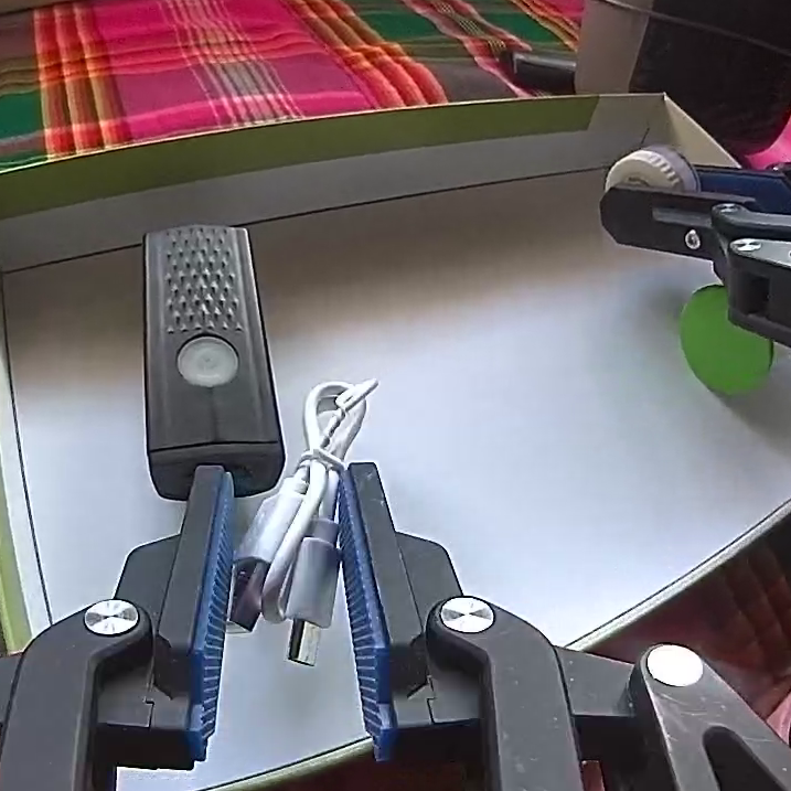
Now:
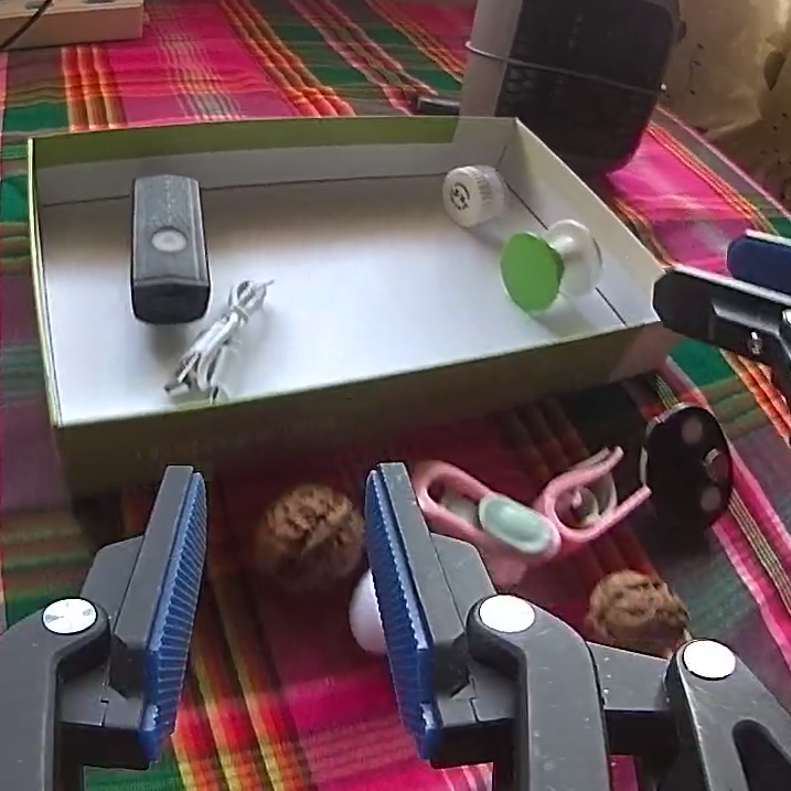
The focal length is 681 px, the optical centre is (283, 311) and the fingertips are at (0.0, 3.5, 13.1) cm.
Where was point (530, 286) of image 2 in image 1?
[721, 360]
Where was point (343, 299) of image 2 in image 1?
[476, 403]
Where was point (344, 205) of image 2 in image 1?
[453, 232]
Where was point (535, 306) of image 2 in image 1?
[729, 387]
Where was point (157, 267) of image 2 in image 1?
[193, 414]
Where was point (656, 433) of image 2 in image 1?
out of view
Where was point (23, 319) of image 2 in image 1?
out of view
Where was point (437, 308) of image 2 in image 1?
[598, 396]
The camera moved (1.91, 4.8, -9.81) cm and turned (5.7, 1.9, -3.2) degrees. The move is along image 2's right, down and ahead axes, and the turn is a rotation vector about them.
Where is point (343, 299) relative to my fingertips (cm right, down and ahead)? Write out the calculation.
Match in image 1: (476, 403)
Lens distortion: small
Corrected for the turn = (476, 403) rotated by (-5.7, -1.9, 3.2) degrees = (448, 482)
Shift in y = 482 - 299 = 183 px
Pixels from centre = 482 - 311 = 171 px
Depth = (focal length * move down - pixels from centre * move ahead) / shift = (681 * 4.8 - 171 * (-9.81)) / 183 = (3268.8 - (-1677.51)) / 183 = 4946.31 / 183 = 27.0 cm
Right of the camera = (x - centre x) * depth / focal length = (343 - 283) * 27.0 / 681 = 2.4 cm
Down from the camera = (y - centre y) * depth / focal length = (299 - 311) * 27.0 / 681 = -0.5 cm
From the fingertips = (right, down, depth) - fingertips = (2.4, -0.5, 27.0) - (0.0, 3.5, 13.1) = (2.4, -4.0, 13.9) cm
Would the fingertips close on that exact spot? no
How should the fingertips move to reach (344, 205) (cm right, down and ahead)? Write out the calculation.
Match in image 1: (453, 232)
Lens distortion: small
Corrected for the turn = (453, 232) rotated by (-5.7, -1.9, 3.2) degrees = (430, 309)
Shift in y = 309 - 205 = 104 px
Pixels from centre = 309 - 311 = -2 px
Depth = (focal length * move down - pixels from centre * move ahead) / shift = (681 * 4.8 - (-2) * (-9.81)) / 104 = (3268.8 - 19.62) / 104 = 3249.18 / 104 = 31.2 cm
Right of the camera = (x - centre x) * depth / focal length = (344 - 283) * 31.2 / 681 = 2.8 cm
Down from the camera = (y - centre y) * depth / focal length = (205 - 311) * 31.2 / 681 = -4.9 cm
From the fingertips = (right, down, depth) - fingertips = (2.8, -4.9, 31.2) - (0.0, 3.5, 13.1) = (2.8, -8.4, 18.1) cm
Would the fingertips close on that exact spot? no
